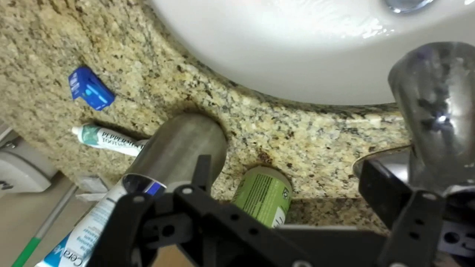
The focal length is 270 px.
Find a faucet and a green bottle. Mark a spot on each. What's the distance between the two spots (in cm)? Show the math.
Faucet: at (438, 114), depth ≈ 13.9 cm
Green bottle: at (263, 196), depth ≈ 30.5 cm
Gap in the image plane ≈ 10.8 cm
Depth gap = 30.5 - 13.9 = 16.6 cm
Total distance = √(gap in the image plane² + depth gap²) = √(10.8² + 16.6²) = 19.8 cm
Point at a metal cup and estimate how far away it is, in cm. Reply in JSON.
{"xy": [186, 148], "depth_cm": 27.3}
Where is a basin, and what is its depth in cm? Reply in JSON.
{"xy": [296, 62], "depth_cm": 24.1}
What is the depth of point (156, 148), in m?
0.275
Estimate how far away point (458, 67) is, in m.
0.129
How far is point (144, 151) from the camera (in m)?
0.282
